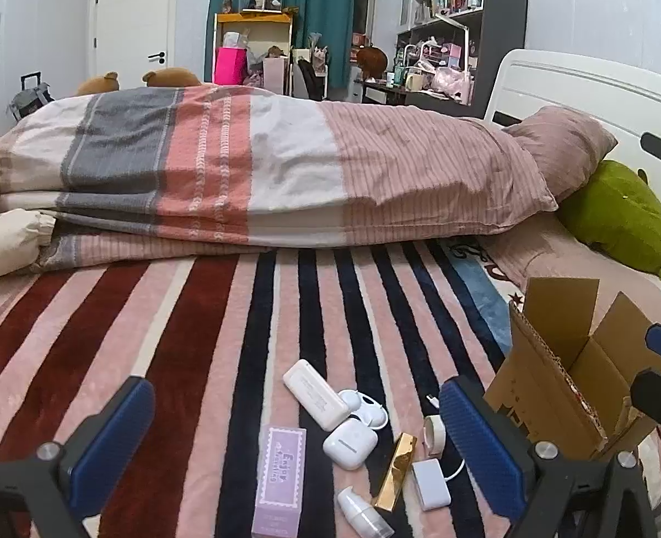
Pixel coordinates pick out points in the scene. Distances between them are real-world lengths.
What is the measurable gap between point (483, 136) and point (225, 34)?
7.812 ft

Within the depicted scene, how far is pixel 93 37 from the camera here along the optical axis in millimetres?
2036

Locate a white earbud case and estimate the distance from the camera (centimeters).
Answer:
[350,445], 29.0 centimeters

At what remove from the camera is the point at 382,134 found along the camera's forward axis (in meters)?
0.637

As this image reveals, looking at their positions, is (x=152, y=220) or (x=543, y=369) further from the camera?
(x=152, y=220)

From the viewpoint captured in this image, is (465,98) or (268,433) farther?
(465,98)

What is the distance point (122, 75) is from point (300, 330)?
3.260m

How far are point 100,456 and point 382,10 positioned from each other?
10.616ft

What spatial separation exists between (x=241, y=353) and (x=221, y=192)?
0.935 feet

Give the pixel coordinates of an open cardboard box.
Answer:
(569,376)

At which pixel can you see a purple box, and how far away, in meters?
(280, 480), 0.238 meters

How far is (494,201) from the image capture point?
59.6 centimetres

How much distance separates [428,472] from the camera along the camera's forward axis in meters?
0.275

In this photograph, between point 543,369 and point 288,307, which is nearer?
point 543,369

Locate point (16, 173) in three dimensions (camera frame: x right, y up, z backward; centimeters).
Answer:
(-58.3, 19.1, -41.0)

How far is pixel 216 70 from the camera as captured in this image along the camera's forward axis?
7.113 feet

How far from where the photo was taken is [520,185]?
0.557 metres

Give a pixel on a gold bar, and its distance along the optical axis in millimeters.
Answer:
(396, 469), 273 millimeters

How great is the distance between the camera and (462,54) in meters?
1.640

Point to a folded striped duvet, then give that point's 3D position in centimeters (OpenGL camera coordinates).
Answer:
(272, 171), at (-9.8, 16.8, -56.1)

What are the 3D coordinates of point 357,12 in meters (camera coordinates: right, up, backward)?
(0.294, 2.212, -2.314)

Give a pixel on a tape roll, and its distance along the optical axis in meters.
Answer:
(434, 433), 0.289 meters

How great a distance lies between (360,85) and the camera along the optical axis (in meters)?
2.601
